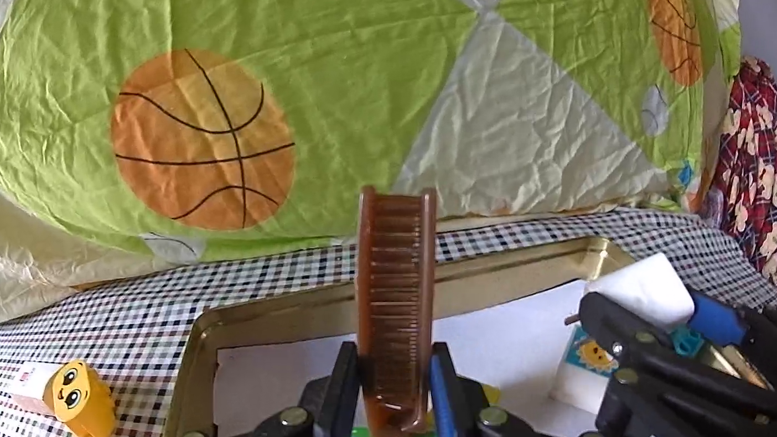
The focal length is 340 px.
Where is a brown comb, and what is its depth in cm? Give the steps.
Position in the image: (398, 227)
Edge pixels: (358, 315), (432, 318)
Span in the image = √((432 − 358)² + (318 − 315)²) = 74 px
True span ≈ 2.3 cm
Depth = focal length × true span ÷ span in the image = 340 × 2.3 ÷ 74 = 10.6 cm
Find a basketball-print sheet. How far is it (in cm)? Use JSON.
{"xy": [188, 75], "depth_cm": 18.8}
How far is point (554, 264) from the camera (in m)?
0.23
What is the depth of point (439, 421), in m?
0.09
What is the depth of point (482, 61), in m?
0.24
